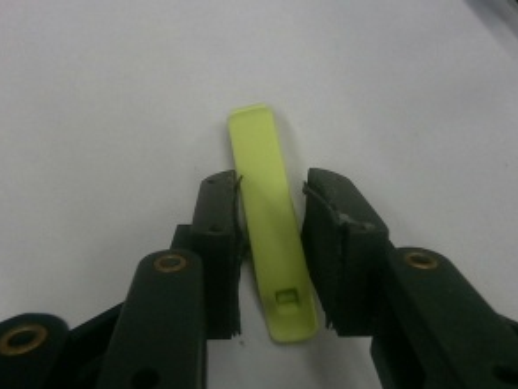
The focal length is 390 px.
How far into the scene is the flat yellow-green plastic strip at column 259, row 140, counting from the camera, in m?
0.106m.
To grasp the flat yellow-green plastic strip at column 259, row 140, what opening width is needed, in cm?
1.2cm.
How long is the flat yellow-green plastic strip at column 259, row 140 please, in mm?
66mm.
